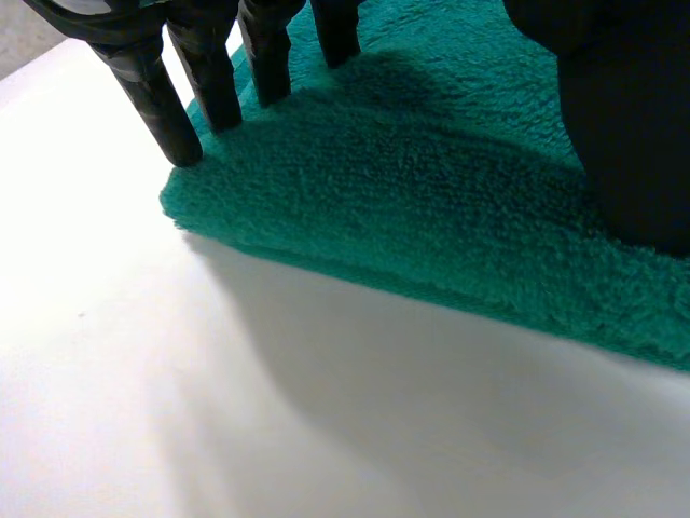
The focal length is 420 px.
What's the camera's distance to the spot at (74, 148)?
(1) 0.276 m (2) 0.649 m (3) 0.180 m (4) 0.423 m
1
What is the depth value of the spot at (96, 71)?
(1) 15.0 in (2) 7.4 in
1
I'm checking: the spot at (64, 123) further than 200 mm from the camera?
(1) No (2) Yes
2
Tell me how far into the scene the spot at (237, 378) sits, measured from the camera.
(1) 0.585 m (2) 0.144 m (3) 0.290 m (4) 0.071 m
2
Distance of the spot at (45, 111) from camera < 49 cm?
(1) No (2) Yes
2
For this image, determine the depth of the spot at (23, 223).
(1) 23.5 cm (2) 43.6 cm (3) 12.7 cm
1
